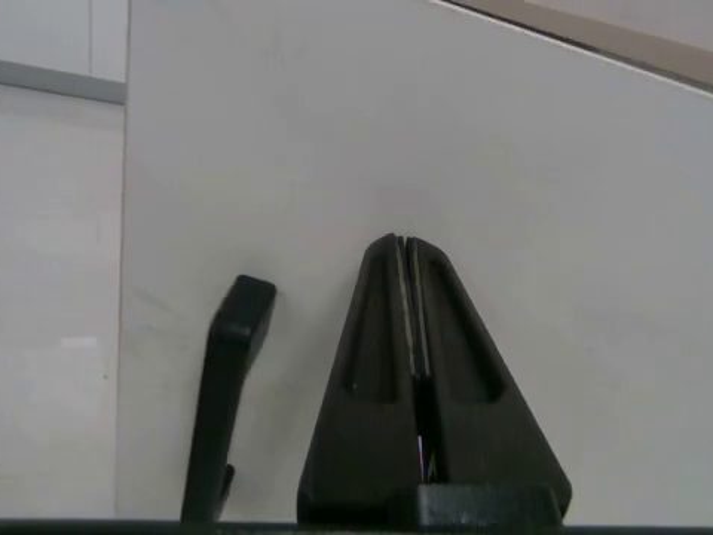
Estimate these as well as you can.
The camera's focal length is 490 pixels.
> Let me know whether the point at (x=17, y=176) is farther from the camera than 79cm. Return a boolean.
true
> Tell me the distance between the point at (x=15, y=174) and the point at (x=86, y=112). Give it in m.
approx. 0.503m
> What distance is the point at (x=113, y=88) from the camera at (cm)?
approx. 163.6cm
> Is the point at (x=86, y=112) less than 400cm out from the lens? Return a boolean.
true
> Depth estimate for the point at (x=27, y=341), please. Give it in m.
approx. 0.911m
